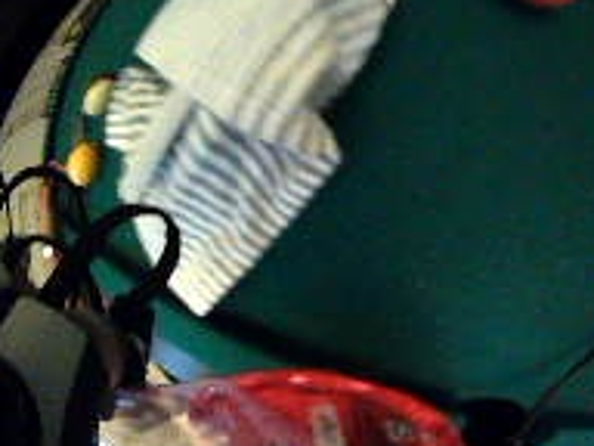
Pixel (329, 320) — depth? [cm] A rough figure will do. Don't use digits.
twenty centimetres

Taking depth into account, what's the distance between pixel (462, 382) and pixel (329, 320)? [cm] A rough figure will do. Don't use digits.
fourteen centimetres

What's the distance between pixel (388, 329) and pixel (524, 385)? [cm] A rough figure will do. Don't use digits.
sixteen centimetres

